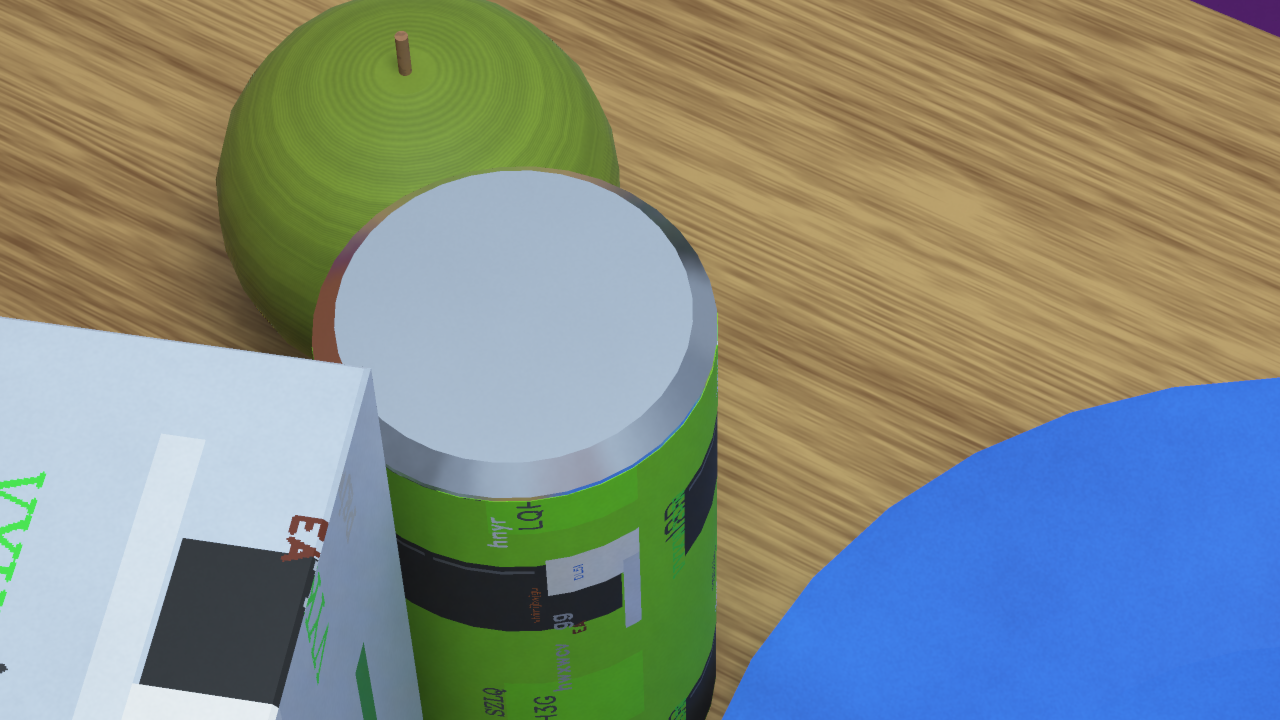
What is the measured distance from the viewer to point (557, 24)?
719 millimetres

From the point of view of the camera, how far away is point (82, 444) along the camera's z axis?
1.518 ft

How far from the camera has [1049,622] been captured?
61.9cm

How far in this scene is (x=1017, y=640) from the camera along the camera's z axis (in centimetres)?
61.7

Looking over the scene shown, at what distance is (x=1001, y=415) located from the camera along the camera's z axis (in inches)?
25.91

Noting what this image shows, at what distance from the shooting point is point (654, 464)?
51.8cm

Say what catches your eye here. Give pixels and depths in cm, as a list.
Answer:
- can (541,442): 51.0 cm

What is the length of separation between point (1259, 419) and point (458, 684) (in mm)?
175

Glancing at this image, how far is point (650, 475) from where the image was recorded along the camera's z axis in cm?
51.9

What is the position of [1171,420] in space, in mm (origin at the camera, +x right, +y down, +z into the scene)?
(104, 12, 636)

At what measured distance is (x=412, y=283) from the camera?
1.733ft

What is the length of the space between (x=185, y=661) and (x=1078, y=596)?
0.759ft

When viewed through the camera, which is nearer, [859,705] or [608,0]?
[859,705]

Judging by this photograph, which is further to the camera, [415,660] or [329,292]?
[415,660]

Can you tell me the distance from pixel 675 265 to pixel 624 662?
7.5 centimetres

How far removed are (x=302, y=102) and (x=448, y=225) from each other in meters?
0.093

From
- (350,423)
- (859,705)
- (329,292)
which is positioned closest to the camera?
(350,423)

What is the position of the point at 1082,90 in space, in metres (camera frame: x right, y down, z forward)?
(0.096, -0.059, 0.706)
